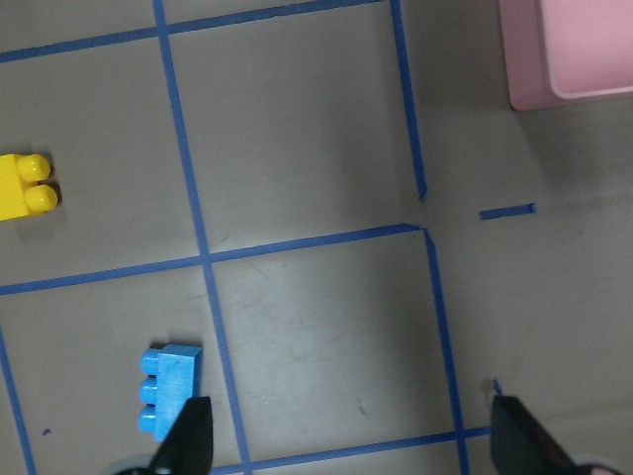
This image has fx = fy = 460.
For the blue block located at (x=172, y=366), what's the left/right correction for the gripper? Left 165 mm.
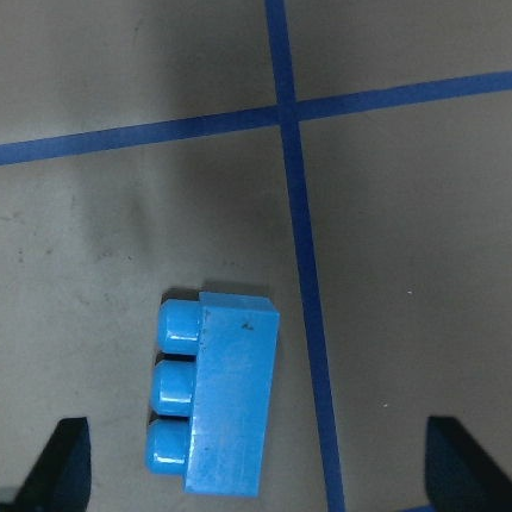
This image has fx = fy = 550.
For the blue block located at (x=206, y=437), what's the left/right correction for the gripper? Left 19 mm.
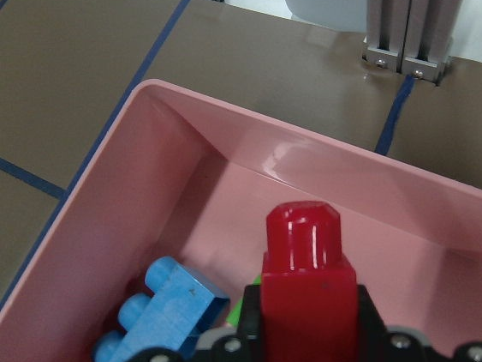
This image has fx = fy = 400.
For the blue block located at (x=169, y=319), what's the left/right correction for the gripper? Left 85 mm.
